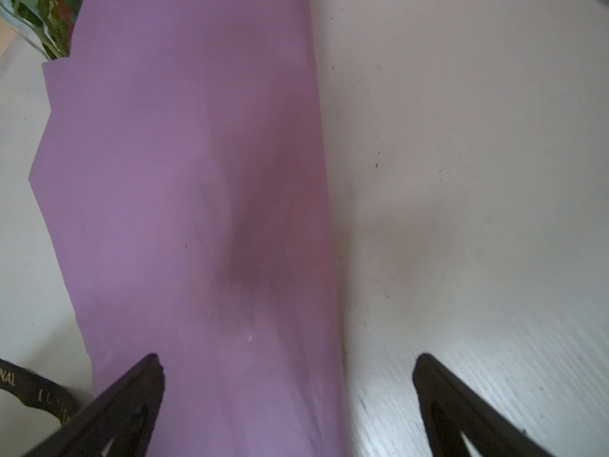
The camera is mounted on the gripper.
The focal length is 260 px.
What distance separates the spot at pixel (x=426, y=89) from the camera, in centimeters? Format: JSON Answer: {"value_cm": 14.6}
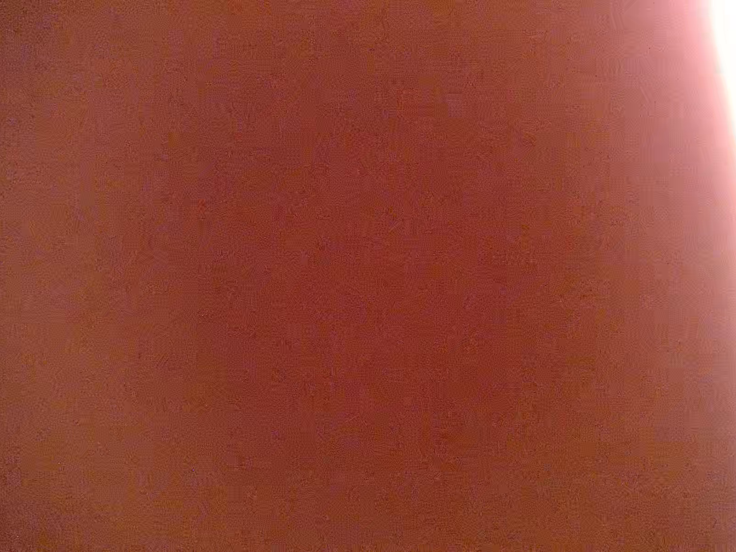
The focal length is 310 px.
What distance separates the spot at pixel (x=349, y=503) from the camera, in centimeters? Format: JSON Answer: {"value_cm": 2.2}
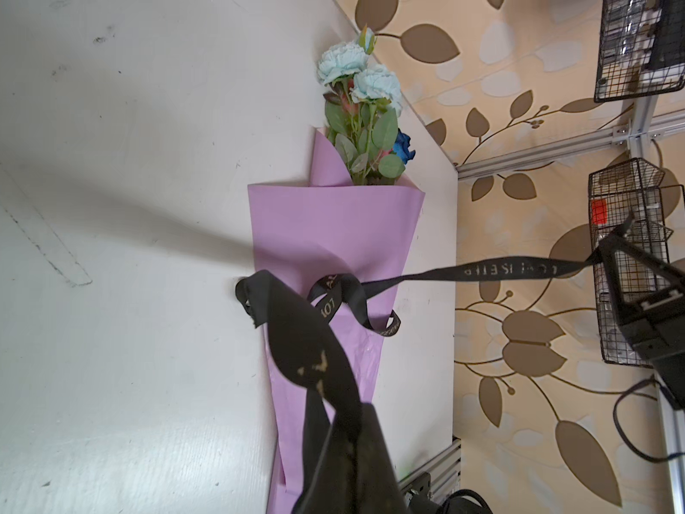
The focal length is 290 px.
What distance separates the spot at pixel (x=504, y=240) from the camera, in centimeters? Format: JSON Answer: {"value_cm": 79.5}
